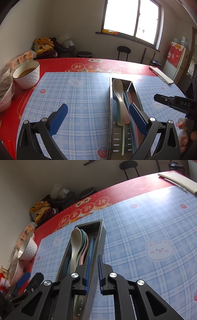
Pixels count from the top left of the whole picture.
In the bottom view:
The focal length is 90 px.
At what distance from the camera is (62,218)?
1.537ft

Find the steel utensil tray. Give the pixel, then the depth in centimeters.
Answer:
[101, 233], 21.6 centimeters

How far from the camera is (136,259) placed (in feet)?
0.556

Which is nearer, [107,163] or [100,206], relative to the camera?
[100,206]

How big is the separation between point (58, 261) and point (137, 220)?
0.277m

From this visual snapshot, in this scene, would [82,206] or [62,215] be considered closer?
[82,206]

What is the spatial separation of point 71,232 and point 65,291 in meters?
0.298

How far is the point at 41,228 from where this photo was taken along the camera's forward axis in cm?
56.7

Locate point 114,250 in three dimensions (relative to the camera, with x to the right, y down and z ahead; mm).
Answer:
(39, 26, 205)

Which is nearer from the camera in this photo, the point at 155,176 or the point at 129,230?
the point at 129,230

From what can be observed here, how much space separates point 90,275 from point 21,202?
3.675 ft

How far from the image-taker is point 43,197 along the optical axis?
1.009 m

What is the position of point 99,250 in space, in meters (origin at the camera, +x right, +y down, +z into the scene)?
(0.002, 0.024, 0.191)

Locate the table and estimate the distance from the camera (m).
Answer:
(151, 222), 0.199 m

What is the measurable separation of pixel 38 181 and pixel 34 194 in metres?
0.201

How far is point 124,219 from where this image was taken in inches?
9.76

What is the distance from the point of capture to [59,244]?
0.325 m

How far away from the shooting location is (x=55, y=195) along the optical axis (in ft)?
2.849

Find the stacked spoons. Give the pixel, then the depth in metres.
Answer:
(75,240), 0.226 metres

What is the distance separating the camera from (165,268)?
12.7cm
